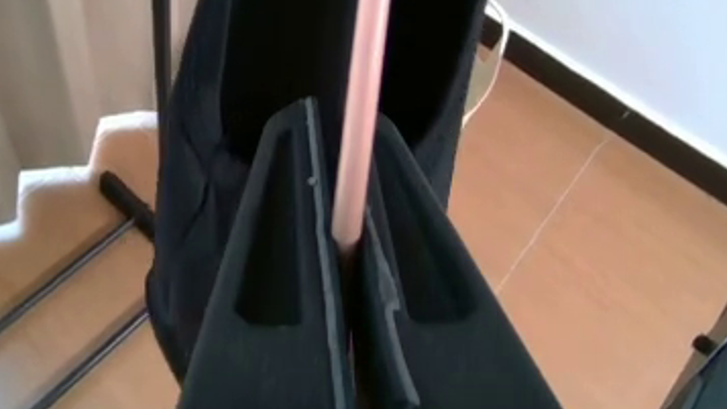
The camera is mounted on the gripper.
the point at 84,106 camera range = 115.1 cm
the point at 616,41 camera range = 154.2 cm
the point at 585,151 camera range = 163.4 cm
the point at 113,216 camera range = 128.9 cm
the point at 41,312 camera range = 116.4 cm
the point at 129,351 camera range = 116.4 cm
